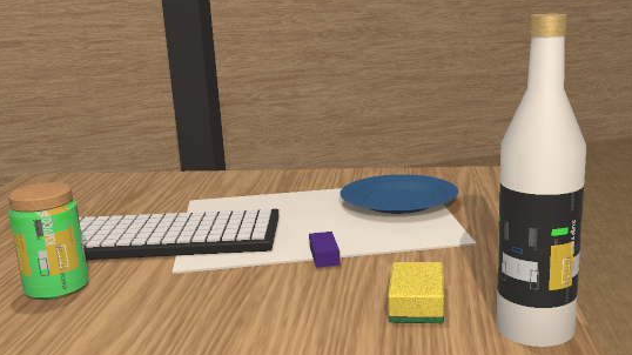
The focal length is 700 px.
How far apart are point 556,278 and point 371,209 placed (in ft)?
1.42

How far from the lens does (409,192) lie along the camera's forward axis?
3.596ft

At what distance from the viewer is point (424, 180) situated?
3.667 feet

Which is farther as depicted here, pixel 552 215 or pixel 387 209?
pixel 387 209

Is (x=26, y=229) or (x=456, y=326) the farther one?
(x=26, y=229)

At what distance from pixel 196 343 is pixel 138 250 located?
9.78 inches

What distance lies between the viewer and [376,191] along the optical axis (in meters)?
1.11

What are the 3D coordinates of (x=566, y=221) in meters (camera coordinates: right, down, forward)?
(0.223, 0.039, 0.611)

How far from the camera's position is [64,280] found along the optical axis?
80.8 cm

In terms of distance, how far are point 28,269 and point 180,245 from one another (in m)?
0.18

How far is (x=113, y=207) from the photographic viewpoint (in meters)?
1.13

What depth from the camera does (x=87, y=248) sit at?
91.4 centimetres

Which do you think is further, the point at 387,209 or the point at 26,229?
the point at 387,209

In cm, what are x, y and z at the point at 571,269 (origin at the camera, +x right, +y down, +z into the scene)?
(23.5, 8.5, 62.9)

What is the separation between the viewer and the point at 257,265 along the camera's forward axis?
870 millimetres

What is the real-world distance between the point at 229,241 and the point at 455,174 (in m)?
0.46

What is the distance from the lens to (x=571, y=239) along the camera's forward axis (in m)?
0.62
